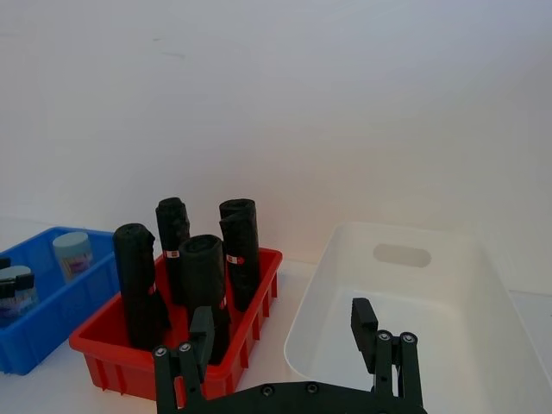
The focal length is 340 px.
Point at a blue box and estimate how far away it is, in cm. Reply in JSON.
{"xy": [65, 305], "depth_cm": 43.2}
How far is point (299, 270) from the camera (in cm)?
59.8
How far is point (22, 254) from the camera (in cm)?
53.5
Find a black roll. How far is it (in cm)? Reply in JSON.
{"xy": [147, 315], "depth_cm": 39.4}
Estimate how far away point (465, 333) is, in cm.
42.5
